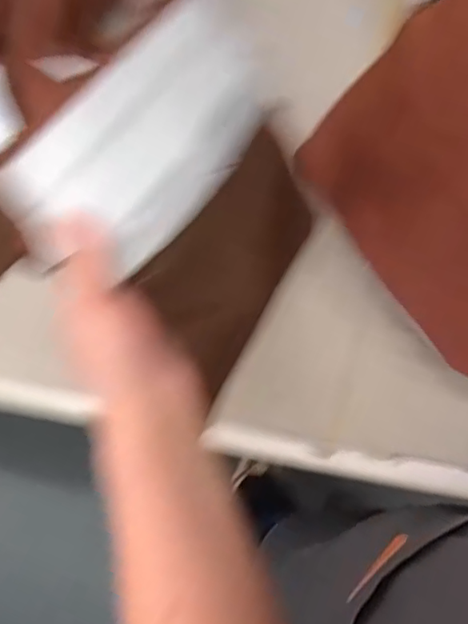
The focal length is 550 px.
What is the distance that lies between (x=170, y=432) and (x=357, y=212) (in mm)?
268

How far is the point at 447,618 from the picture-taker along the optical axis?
0.976 ft

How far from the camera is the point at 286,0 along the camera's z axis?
61.2 centimetres

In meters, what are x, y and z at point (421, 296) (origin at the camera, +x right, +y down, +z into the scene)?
(0.150, -0.011, 0.454)

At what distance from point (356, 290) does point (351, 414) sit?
4.57 inches

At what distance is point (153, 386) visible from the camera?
30.0cm

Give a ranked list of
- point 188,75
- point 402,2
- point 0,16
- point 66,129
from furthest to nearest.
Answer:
1. point 402,2
2. point 0,16
3. point 188,75
4. point 66,129

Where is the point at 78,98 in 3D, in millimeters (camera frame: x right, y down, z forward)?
(-86, -117, 306)

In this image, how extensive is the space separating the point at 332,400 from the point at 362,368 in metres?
0.041

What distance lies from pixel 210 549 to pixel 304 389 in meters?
0.257

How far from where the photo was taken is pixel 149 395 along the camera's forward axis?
0.298 meters

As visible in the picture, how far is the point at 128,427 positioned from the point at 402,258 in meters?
0.273

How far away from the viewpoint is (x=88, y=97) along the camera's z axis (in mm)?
307

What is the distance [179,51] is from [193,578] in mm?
302

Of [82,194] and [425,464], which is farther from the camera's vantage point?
[425,464]

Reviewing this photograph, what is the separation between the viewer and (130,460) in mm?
284

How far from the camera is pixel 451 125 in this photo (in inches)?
16.50

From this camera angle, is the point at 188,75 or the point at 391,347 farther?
the point at 391,347

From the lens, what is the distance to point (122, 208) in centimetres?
32.3

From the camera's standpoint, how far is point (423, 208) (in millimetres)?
436

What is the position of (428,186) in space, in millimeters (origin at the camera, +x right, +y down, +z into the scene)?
(146, -94, 431)

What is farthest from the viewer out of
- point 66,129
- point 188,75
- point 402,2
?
point 402,2
